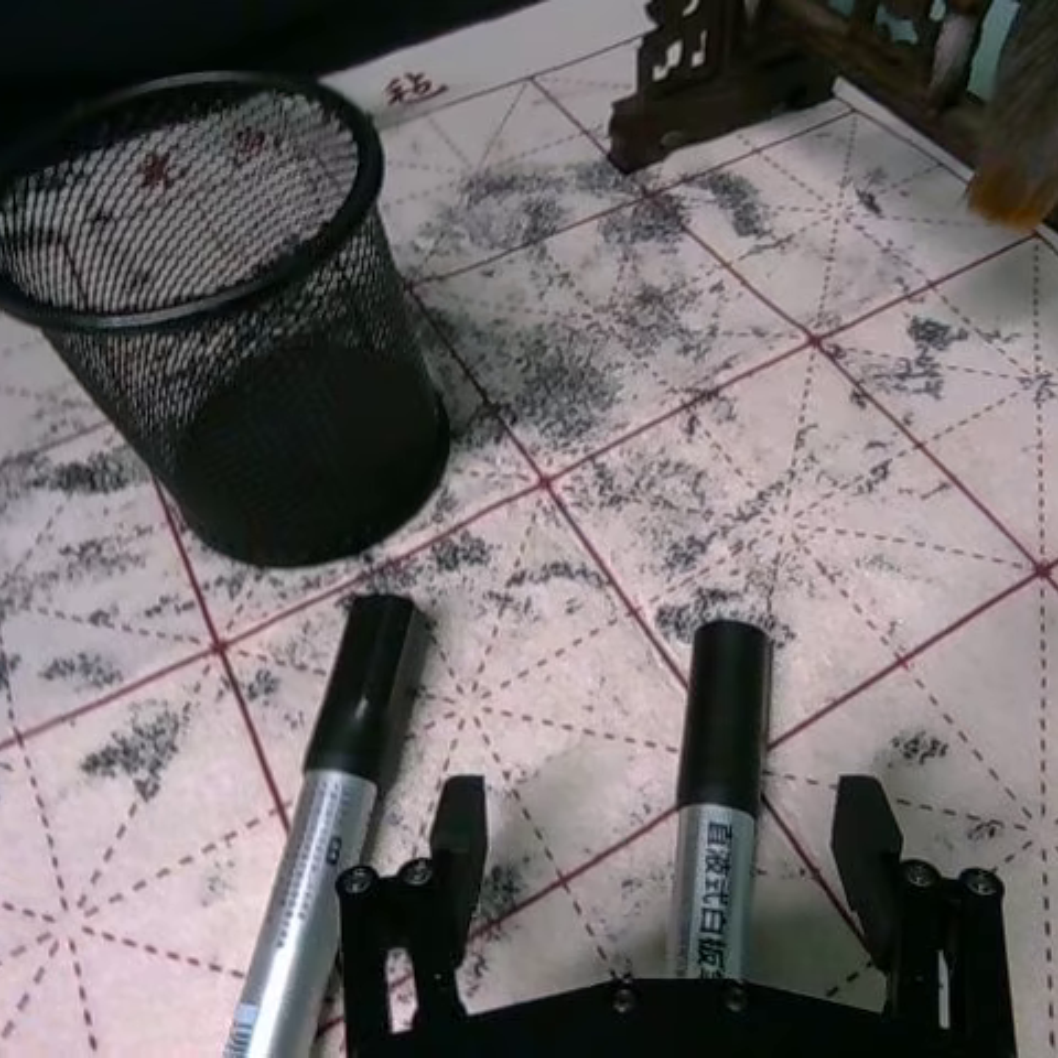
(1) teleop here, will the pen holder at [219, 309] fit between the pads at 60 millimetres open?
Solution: no
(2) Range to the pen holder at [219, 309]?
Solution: 16.6 centimetres
